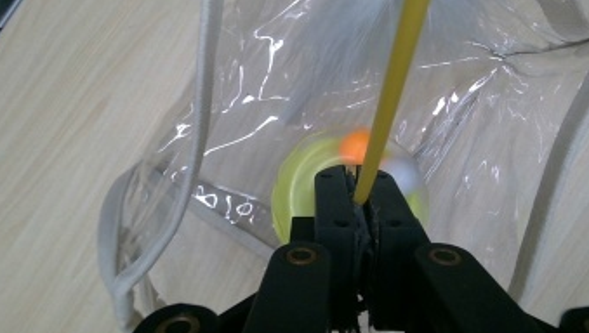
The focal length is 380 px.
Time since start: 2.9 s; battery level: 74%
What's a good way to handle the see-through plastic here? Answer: Gently, so it doesn't tear.
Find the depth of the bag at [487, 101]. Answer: Estimated at 29.5cm.
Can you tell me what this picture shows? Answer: A black gripper holds a thin yellow stick above a clear plastic bag with colourful round shapes beneath the jaws.
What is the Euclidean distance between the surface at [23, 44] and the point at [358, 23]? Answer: Approximately 29.1cm.
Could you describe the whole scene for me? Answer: A black gripper reaches in from the bottom, with a thin yellow rod between its jaws. Below it, shiny clear plastic is spread over a pale wood-grain surface, with blurry yellow-green, orange and whitish shapes near the middle. A pale cord-like strap runs down the left side, and another strip is on the right.
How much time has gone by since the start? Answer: It has been 2.9 s since the start.
